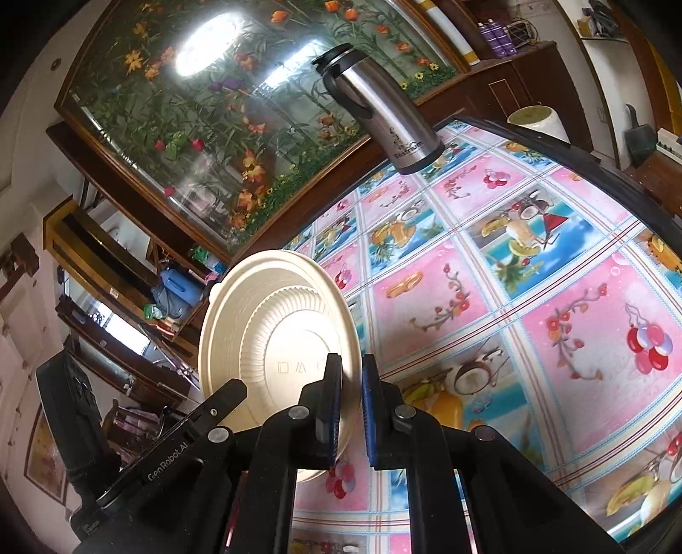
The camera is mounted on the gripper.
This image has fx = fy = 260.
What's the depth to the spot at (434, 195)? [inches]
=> approximately 15.6 inches
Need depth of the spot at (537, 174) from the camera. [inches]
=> approximately 10.0 inches
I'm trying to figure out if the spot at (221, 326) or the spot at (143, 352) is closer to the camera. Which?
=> the spot at (221, 326)
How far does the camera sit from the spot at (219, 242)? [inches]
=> approximately 61.5 inches
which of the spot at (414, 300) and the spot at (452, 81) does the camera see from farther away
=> the spot at (452, 81)
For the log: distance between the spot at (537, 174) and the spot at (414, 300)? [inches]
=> approximately 9.6 inches
